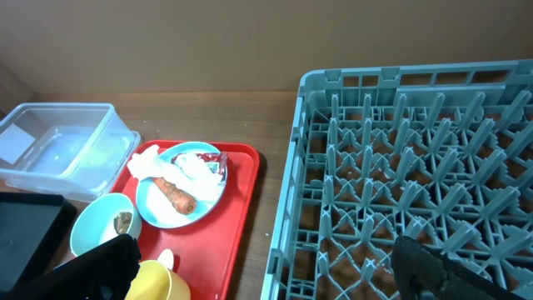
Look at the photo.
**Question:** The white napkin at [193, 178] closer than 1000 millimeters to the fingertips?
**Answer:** Yep

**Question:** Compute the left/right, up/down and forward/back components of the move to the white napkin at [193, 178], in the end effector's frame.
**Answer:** 135 millimeters to the left, 190 millimeters down, 367 millimeters forward

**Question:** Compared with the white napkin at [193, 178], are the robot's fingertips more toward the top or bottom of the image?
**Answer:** Bottom

